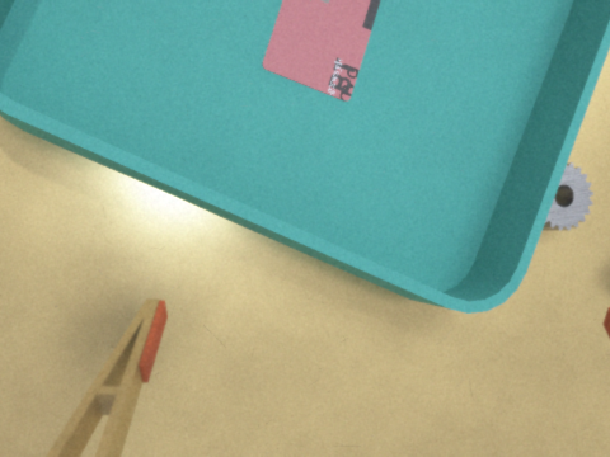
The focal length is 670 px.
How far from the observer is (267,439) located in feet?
1.223

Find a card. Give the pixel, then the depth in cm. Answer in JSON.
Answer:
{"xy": [322, 43], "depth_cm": 37.8}

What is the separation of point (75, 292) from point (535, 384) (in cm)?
28.2

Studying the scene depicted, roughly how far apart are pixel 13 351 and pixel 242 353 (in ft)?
0.382

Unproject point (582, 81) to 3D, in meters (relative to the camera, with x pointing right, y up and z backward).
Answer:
(0.157, 0.083, -0.376)

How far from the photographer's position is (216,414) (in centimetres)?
36.5

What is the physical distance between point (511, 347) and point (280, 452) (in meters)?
0.157

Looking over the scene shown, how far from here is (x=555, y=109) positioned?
1.278ft

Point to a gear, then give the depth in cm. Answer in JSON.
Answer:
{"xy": [569, 201], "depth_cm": 40.5}

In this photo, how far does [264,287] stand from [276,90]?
0.110 m

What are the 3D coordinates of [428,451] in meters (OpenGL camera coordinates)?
(0.074, -0.134, -0.399)

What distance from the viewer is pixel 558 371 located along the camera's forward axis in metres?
0.424

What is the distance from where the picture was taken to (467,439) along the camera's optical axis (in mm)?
406

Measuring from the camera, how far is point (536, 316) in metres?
0.420

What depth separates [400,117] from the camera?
0.392 meters

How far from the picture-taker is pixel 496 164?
40.9 centimetres

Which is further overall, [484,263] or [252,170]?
[484,263]
